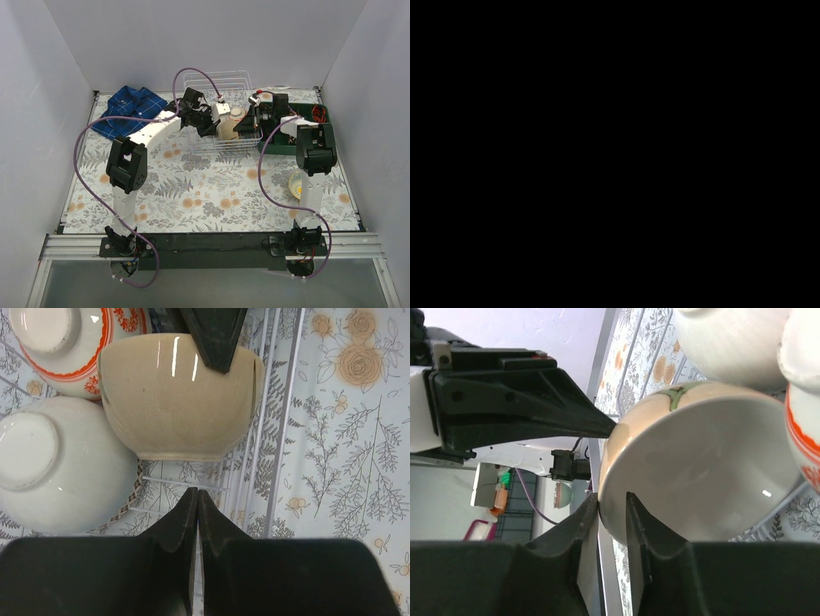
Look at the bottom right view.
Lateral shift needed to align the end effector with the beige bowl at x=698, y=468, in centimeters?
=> My estimate is 6.2 centimeters right.
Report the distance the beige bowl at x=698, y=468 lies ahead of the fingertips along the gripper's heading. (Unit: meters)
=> That'd be 0.034 meters.
